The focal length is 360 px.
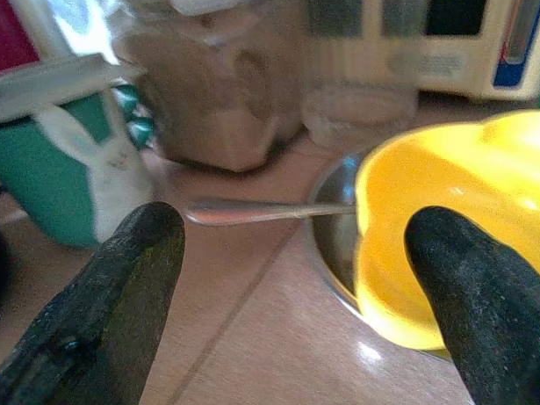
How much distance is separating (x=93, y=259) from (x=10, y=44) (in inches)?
15.85

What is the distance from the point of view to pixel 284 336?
0.169m

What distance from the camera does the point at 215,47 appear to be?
0.663ft

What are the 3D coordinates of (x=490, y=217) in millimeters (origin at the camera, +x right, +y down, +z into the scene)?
(109, 7, 172)

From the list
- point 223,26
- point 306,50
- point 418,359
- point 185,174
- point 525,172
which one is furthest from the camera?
point 185,174

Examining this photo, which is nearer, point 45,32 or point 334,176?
point 334,176

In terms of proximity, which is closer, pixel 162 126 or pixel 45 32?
pixel 162 126

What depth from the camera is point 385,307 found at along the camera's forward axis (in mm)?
109

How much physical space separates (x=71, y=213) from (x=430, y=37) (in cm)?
27.0

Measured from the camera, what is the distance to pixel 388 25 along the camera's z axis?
24.5 centimetres

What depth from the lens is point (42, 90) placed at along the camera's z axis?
0.180 metres

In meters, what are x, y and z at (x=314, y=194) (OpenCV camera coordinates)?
(0.030, -0.005, 0.239)

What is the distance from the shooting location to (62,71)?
7.59 inches

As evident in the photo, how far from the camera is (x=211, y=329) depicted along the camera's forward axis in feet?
0.591

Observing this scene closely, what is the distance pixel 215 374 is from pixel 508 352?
0.432 ft

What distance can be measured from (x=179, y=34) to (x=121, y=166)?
0.084m

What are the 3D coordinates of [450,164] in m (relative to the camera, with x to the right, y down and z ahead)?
(0.093, -0.019, 0.180)

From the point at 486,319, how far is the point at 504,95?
0.830 ft

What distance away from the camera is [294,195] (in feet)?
0.819

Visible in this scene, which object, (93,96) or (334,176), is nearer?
(93,96)

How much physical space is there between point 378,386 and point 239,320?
73 millimetres

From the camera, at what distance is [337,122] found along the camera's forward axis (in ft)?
0.893

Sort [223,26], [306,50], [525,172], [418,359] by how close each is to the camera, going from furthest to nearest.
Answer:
1. [306,50]
2. [223,26]
3. [525,172]
4. [418,359]
